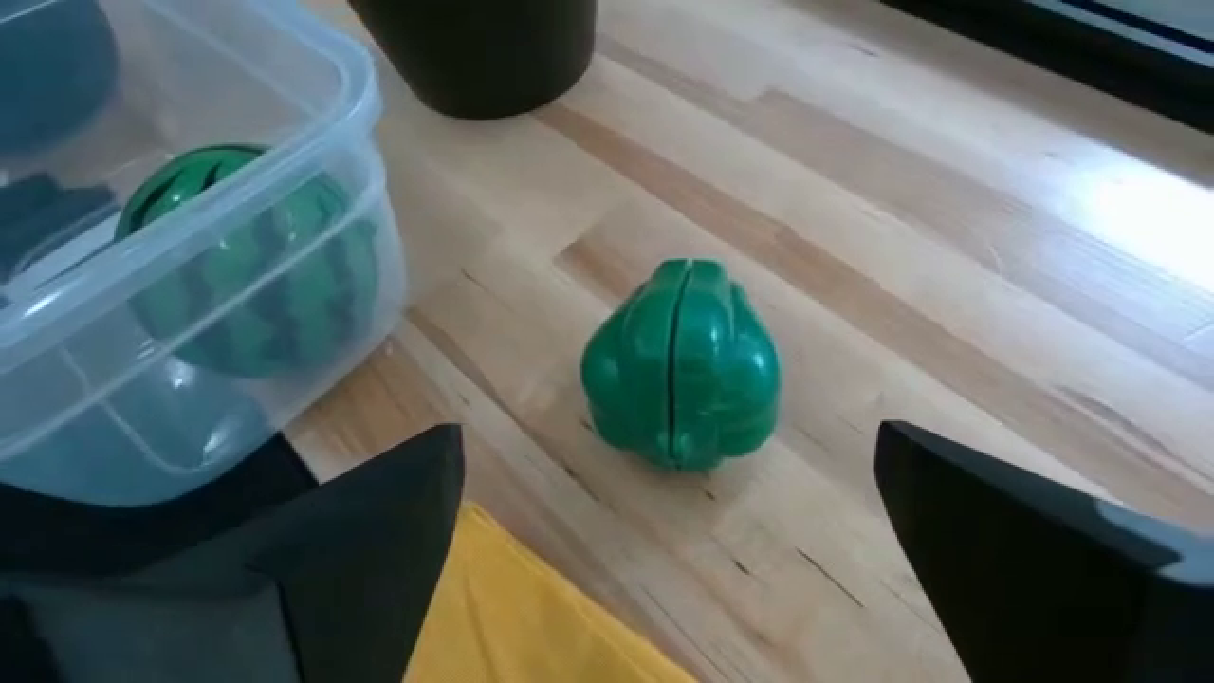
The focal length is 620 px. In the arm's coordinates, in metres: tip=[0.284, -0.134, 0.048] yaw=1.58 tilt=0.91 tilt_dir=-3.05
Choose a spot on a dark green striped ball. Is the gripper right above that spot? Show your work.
Dark green striped ball: at (232, 266)
Going straight down, the gripper lands at: (685, 532)
Error right in the picture: about -0.090 m
Error up in the picture: about 0.037 m
Picture right, in the arm's axes = (cos(yaw), sin(yaw)) = (cos(1.58), sin(1.58)) = (-0.009, 1.000)
Picture up, in the arm's axes = (-sin(yaw), cos(yaw)) = (-1.000, -0.009)
Move = error right * picture right + error up * picture up = -0.090 * (-0.009, 1.000) + 0.037 * (-1.000, -0.009) = (-0.036, -0.090) m
Goal = tip + move = (0.284, -0.134) + (-0.036, -0.090) = (0.248, -0.224) m
Distance to move = sqrt((-0.036)^2 + (-0.090)^2) = 0.097 m
Lined up (within 0.02 m)? 0.097 >= 0.02, so no
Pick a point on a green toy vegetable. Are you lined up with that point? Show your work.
Green toy vegetable: at (678, 387)
Going straight down, the gripper lands at: (685, 532)
Error right in the picture: about 0.000 m
Error up in the picture: about 0.021 m
Picture right, in the arm's axes = (cos(yaw), sin(yaw)) = (cos(1.58), sin(1.58)) = (-0.009, 1.000)
Picture up, in the arm's axes = (-sin(yaw), cos(yaw)) = (-1.000, -0.009)
Move = error right * picture right + error up * picture up = 0.000 * (-0.009, 1.000) + 0.021 * (-1.000, -0.009) = (-0.021, 0.000) m
Goal = tip + move = (0.284, -0.134) + (-0.021, 0.000) = (0.263, -0.134) m
Distance to move = sqrt((-0.021)^2 + 0.000^2) = 0.021 m
Lined up (within 0.02 m)? 0.021 >= 0.02, so no
